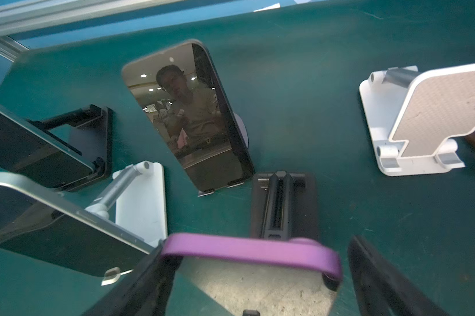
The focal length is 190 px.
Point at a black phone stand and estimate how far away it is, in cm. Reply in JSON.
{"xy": [284, 206], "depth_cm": 16.3}
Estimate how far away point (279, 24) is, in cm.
30.9
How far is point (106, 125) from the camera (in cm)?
29.7
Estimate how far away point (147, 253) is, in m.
0.19
